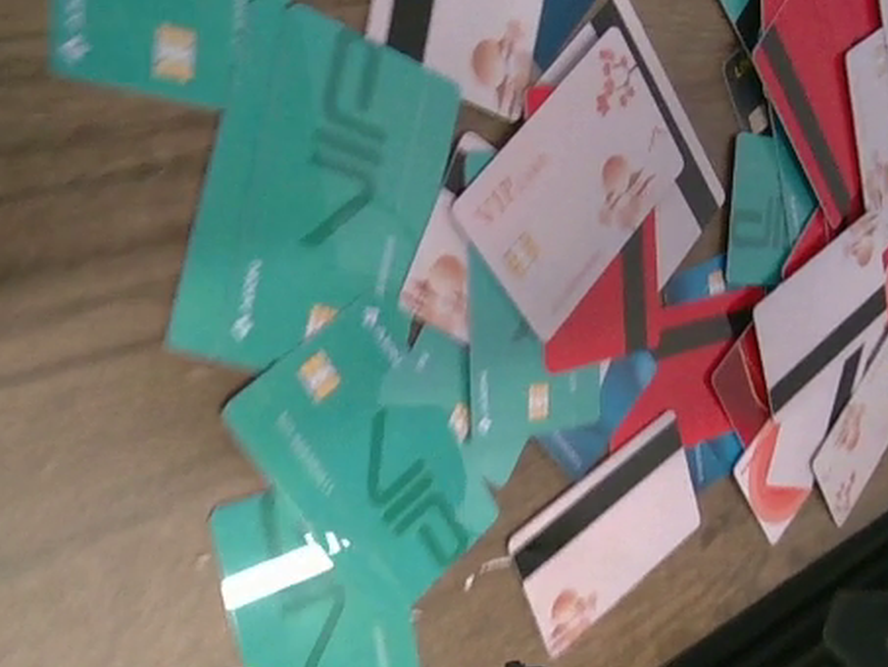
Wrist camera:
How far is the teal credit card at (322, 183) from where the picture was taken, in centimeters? 19.6 cm, roughly.
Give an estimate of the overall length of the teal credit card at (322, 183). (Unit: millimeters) I make the teal credit card at (322, 183) about 88 mm.
